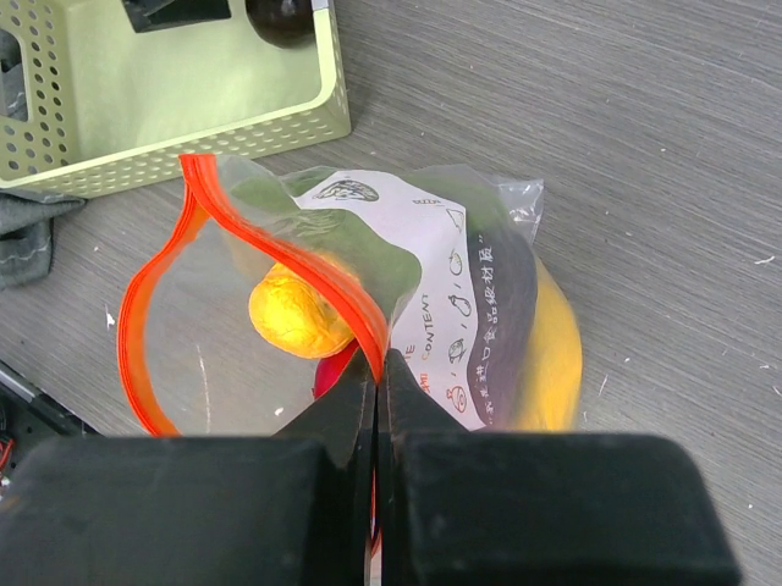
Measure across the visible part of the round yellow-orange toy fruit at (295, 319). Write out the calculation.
Actual size ~ 5.0 cm
Edge pixels: (258, 286), (334, 353)
Size in the image = sqrt((334 - 258)**2 + (353 - 286)**2) = 101 px
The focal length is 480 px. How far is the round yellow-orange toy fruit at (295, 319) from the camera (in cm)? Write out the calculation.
Depth = focal length * actual size / size in the image = 480 * 5.0 / 101 = 23.8 cm
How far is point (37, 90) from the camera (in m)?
0.420
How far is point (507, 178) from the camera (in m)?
0.364
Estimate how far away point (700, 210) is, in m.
0.335
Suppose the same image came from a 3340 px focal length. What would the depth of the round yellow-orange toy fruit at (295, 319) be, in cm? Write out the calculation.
Depth = focal length * actual size / size in the image = 3340 * 5.0 / 101 = 165.3 cm
